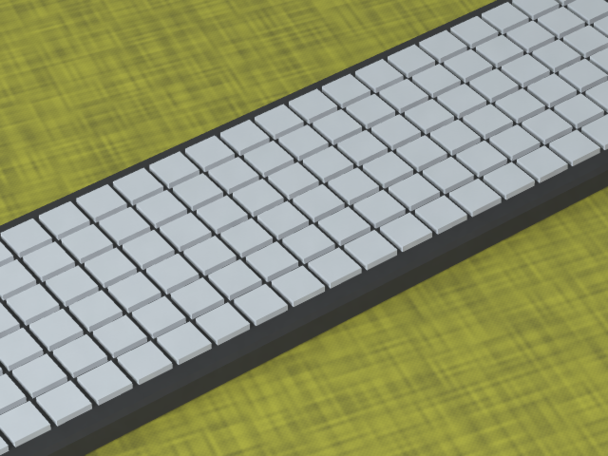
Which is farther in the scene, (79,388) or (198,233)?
(198,233)

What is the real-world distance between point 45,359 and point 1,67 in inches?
8.77

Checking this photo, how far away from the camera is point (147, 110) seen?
1.048 meters

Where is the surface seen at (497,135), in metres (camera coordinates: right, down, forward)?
(0.087, -0.042, 1.001)

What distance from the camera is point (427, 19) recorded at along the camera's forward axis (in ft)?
3.601

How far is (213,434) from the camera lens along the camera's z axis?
0.889 meters

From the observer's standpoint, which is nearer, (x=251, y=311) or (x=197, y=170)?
(x=251, y=311)

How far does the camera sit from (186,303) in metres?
0.922

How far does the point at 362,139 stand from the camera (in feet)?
3.285

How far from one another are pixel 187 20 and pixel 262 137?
0.122 m

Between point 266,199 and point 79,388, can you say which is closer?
point 79,388

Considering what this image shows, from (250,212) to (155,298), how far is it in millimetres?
66

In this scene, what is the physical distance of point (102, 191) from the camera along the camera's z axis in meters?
0.978

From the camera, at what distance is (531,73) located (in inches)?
40.76

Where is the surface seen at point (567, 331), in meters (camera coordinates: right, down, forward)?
(0.110, 0.043, 0.930)

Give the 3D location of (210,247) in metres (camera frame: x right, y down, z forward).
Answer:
(-0.040, 0.008, 0.948)

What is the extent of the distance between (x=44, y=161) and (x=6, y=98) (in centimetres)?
5.3

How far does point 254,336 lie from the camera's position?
91.1 cm

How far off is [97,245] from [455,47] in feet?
0.692

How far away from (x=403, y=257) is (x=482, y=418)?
0.088m

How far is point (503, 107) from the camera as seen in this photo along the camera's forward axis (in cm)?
101.7
